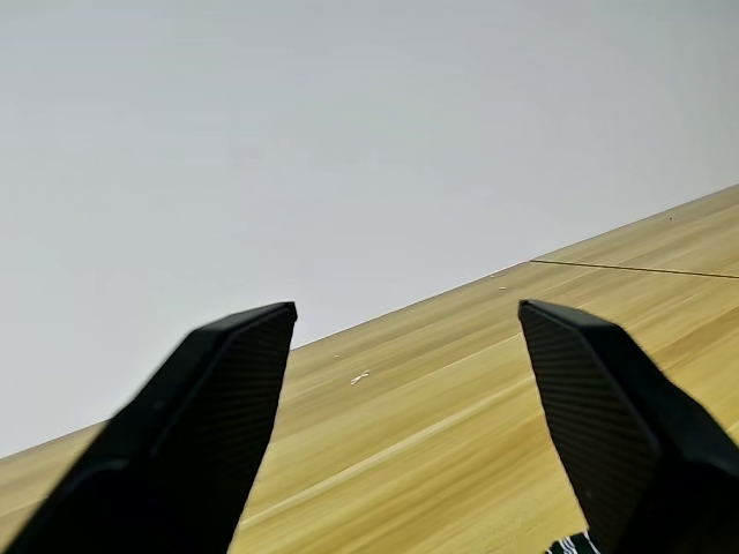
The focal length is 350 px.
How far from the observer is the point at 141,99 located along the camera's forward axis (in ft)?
1.925

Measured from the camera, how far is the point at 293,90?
0.649 metres

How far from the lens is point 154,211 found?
629 mm

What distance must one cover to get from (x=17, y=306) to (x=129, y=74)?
0.438 meters

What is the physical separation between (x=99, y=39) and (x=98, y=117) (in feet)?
0.387

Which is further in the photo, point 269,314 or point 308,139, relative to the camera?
point 308,139

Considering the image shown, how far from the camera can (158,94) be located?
23.30 inches

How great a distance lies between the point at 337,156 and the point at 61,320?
0.583 m

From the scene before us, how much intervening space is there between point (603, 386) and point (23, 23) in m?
0.853

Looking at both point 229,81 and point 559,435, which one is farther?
point 229,81

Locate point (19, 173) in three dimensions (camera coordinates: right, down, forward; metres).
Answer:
(-0.583, -0.196, 0.559)

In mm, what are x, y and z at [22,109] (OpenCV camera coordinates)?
(-563, -294, 540)

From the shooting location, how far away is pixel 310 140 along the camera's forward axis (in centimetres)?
67.4

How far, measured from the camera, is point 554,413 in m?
0.084

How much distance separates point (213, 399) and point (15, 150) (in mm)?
780

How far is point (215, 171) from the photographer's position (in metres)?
0.642

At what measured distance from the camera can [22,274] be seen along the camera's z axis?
589 millimetres

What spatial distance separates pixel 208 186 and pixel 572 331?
703 millimetres

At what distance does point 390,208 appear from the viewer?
737 millimetres

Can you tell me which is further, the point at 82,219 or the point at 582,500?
the point at 82,219

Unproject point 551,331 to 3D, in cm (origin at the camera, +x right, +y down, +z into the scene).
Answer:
(4.1, 0.9, 8.2)
